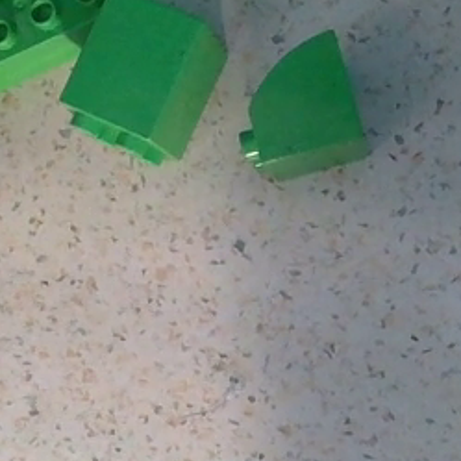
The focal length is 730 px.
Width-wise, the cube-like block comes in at 4.2cm.
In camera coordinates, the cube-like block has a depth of 20.9cm.
